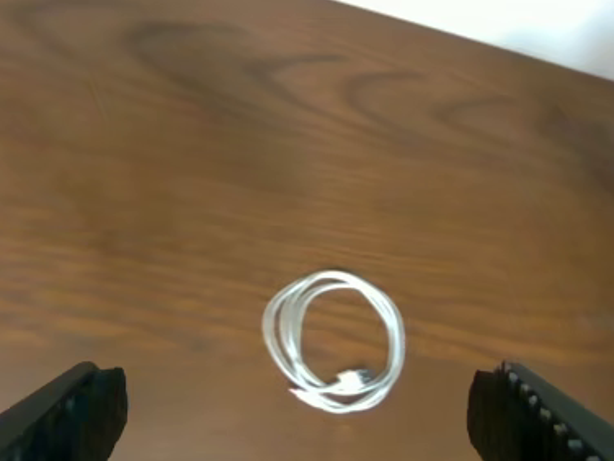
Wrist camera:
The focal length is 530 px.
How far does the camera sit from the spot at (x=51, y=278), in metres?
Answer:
0.371 m
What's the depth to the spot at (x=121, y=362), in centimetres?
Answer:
37.4 cm
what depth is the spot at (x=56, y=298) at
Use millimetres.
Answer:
369 mm
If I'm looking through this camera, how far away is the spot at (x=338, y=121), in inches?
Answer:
19.5 in
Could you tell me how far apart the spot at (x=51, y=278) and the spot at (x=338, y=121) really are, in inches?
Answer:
11.0 in
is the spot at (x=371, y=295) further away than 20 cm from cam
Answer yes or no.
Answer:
yes
